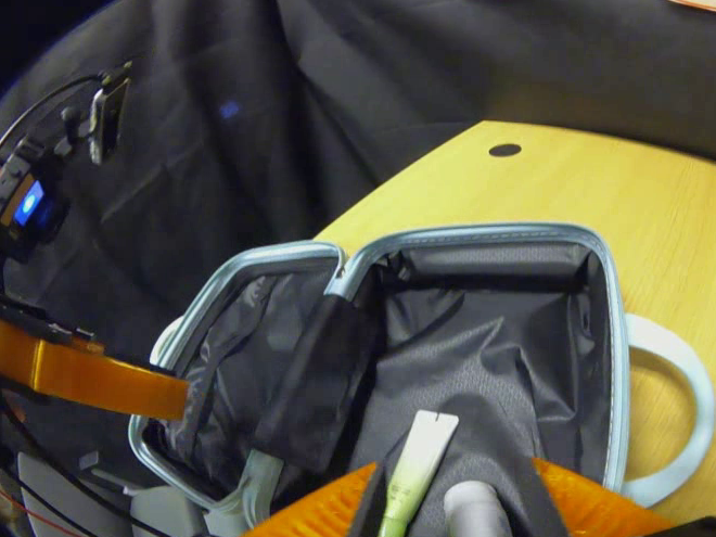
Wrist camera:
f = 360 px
(1) depth from camera for the open suitcase at (613,354)
A) 6.7 cm
B) 15.8 cm
C) 4.4 cm
D) 10.3 cm
Solution: B
(2) 78 cm: is point (200,332) farther than that from the camera?
A) Yes
B) No
Solution: B
(3) If you measured straight from the open suitcase at (613,354) to point (561,244) with a ruler, what would you get?
A) 12.7 cm
B) 3.3 cm
C) 6.5 cm
D) 1.7 cm
Solution: A
(4) Between point (561,244) and point (316,138), which is further from where the shot was taken?
A) point (561,244)
B) point (316,138)
Solution: B
